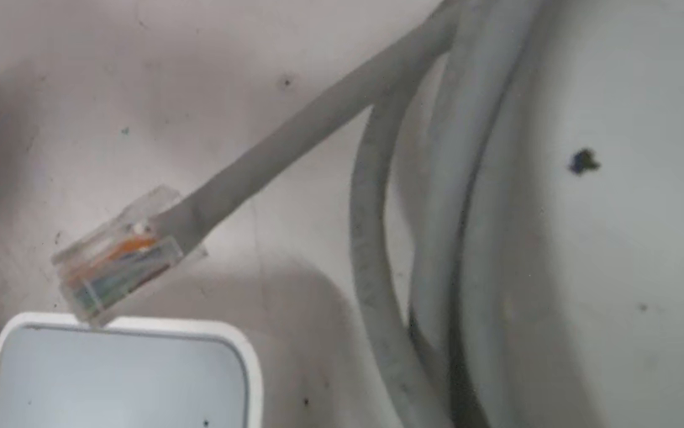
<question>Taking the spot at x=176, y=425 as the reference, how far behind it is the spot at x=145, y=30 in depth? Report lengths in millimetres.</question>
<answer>52 mm</answer>
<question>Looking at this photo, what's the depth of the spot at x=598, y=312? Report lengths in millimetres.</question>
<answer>108 mm</answer>
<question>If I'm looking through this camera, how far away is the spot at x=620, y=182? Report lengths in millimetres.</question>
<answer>112 mm</answer>
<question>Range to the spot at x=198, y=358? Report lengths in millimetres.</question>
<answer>101 mm</answer>
